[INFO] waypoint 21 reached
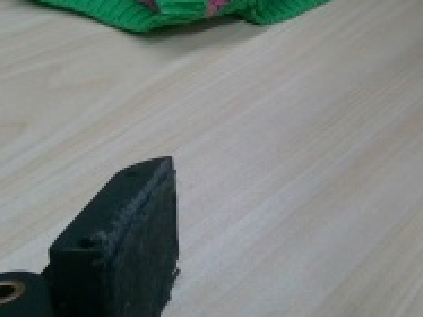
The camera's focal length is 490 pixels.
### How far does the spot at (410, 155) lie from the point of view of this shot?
201 mm

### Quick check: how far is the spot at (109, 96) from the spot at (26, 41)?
53 mm

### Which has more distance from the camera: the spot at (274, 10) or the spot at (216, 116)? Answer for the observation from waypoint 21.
The spot at (274, 10)

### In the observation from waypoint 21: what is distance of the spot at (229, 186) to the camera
189 mm

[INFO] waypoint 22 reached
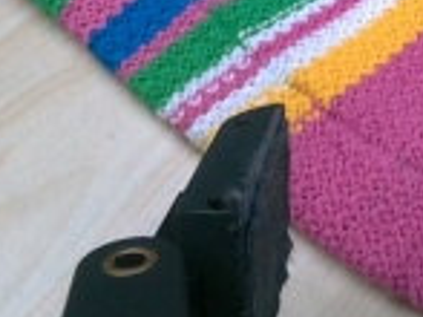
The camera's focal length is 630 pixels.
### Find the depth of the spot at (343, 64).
176 mm

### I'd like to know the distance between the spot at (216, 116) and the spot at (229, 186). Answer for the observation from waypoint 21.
37 mm

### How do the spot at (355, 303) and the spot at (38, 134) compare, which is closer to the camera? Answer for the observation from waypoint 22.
The spot at (355, 303)

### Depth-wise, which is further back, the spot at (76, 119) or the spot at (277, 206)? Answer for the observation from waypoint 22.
The spot at (76, 119)

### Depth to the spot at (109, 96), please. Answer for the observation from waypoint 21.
217 mm

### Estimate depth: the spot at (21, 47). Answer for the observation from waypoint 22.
202 mm

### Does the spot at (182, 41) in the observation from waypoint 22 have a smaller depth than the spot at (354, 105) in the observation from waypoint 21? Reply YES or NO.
YES

